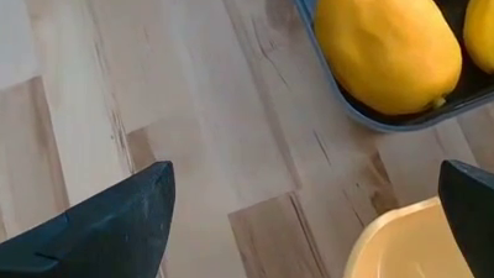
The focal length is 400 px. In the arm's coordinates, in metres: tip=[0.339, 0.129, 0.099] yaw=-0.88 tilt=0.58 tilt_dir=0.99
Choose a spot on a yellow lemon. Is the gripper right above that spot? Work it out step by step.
Yellow lemon: at (388, 42)
Going straight down, the gripper lands at: (335, 183)
Error right in the picture ≈ 0.026 m
Error up in the picture ≈ 0.056 m
Picture right, in the arm's axes = (cos(yaw), sin(yaw)) = (cos(-0.88), sin(-0.88)) = (0.637, -0.771)
Picture up, in the arm's axes = (-sin(yaw), cos(yaw)) = (0.771, 0.637)
Move = error right · picture right + error up · picture up = 0.026 · (0.637, -0.771) + 0.056 · (0.771, 0.637) = (0.060, 0.016) m
Target = tip + move = (0.339, 0.129) + (0.060, 0.016) = (0.399, 0.145) m
Distance to move = √(0.060² + 0.016²) = 0.062 m
Lined up (within 0.02 m)? 0.062 ≥ 0.02, so no
